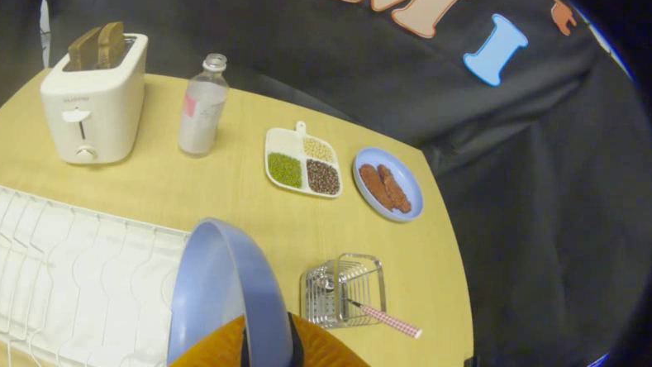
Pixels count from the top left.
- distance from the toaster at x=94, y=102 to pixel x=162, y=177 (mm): 179
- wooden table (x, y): x=233, y=193
